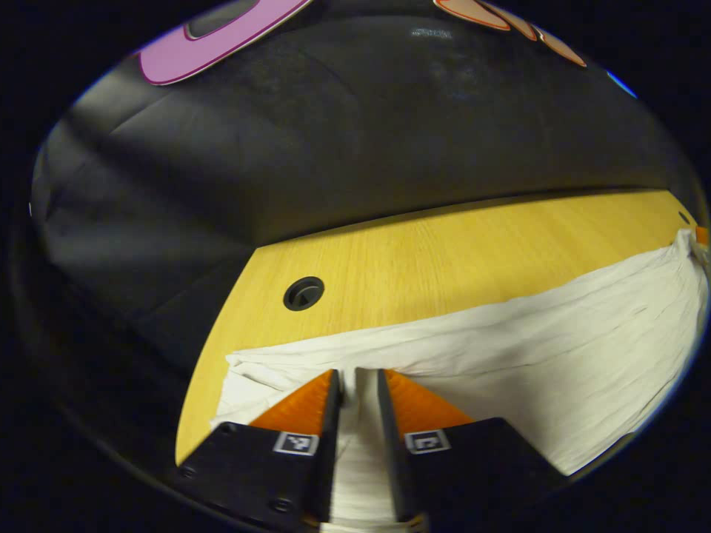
**Which is farther from the spot the photo was taken from, the point at (x=414, y=368) or the point at (x=534, y=249)?**
the point at (x=534, y=249)

**How long would a straight line from the point at (x=535, y=299) to the point at (x=478, y=337) be?**
5.7 cm

**What's the z-distance of the point at (x=478, y=337) from the camera?**
12.6 cm

**The point at (x=210, y=426) from the point at (x=466, y=389), distance?**
22.4 cm

**the depth at the point at (x=210, y=426)?**
14.1 cm

**is the point at (x=535, y=299) closer than 10 cm to the camera
Return a boolean.**
false

**Guess how far the point at (x=512, y=303) is from the lens.**
13.6 cm

**What is the direct line distance between the point at (x=512, y=303) and the point at (x=534, y=249)?**
8.3 cm

